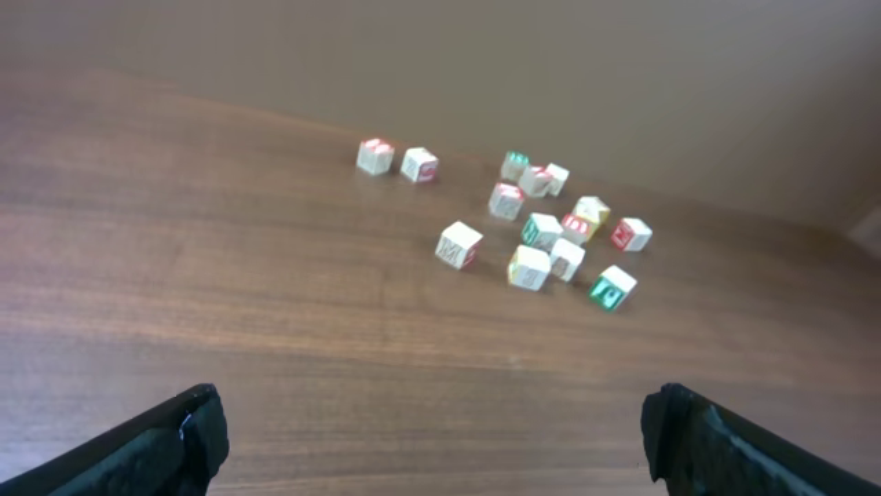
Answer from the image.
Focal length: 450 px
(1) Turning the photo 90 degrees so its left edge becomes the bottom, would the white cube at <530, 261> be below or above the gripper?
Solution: above
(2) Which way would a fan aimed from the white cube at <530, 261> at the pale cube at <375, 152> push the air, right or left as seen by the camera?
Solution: left
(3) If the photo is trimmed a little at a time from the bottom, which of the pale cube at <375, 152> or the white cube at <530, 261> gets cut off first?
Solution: the white cube
